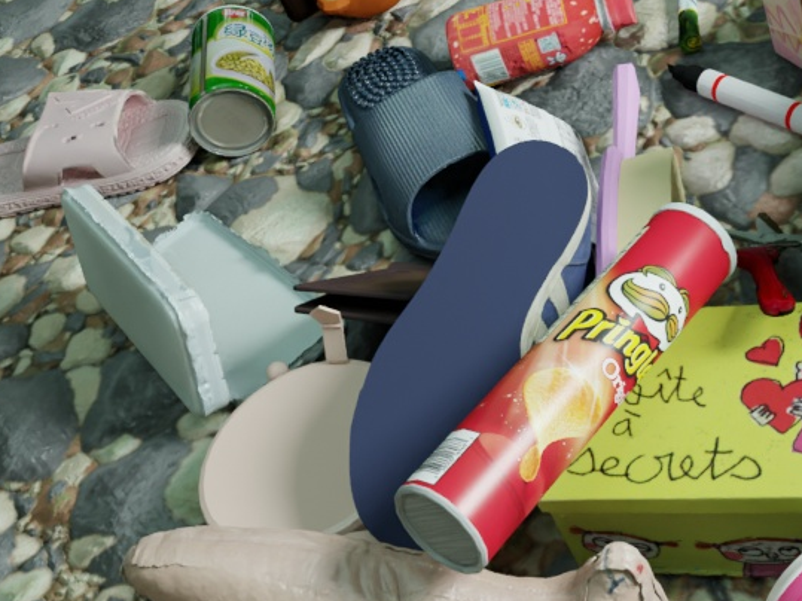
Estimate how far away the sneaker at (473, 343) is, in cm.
76.4
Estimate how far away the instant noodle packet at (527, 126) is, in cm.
89.3
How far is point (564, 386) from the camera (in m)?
0.624
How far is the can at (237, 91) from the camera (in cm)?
108.8
